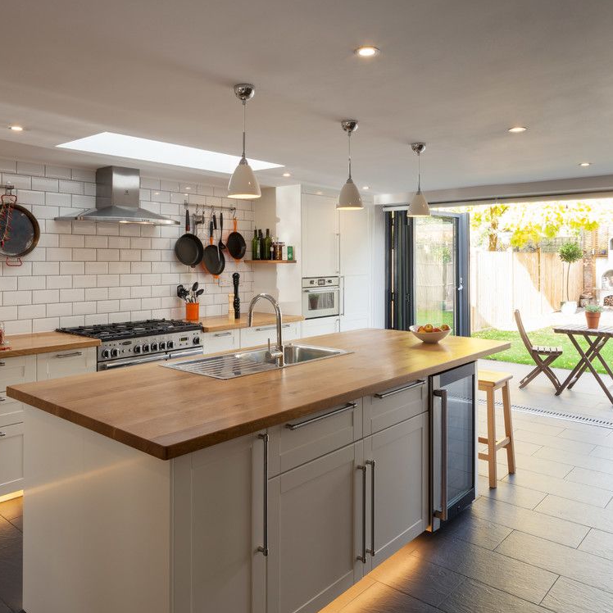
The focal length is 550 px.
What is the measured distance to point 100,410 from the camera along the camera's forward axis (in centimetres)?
188

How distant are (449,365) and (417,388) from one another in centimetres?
31

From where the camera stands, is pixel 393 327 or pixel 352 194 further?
pixel 393 327

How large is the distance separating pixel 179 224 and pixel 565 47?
3.39m

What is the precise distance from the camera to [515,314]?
6122mm

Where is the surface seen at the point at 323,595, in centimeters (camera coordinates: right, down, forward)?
(6, 113, 219)

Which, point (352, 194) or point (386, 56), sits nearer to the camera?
point (386, 56)

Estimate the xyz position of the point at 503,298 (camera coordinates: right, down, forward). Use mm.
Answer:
(3376, -138, 9666)

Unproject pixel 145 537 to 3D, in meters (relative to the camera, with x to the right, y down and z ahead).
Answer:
(-0.50, 0.71, 1.70)

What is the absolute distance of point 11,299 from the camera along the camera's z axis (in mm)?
3869

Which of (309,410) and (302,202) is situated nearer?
(309,410)

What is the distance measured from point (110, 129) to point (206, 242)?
208cm

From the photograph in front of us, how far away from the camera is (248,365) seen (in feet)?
9.28

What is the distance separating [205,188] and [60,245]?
1.56m

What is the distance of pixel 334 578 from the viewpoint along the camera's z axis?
2.25 meters

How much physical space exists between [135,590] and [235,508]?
0.40 meters

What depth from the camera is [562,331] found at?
6.07m

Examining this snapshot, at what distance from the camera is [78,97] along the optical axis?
103 inches

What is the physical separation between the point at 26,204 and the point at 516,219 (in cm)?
737

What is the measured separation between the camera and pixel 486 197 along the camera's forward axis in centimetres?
589

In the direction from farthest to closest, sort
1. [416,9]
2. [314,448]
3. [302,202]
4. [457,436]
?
[302,202] > [457,436] > [314,448] > [416,9]

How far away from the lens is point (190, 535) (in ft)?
5.47

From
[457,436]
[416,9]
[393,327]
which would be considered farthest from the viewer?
[393,327]
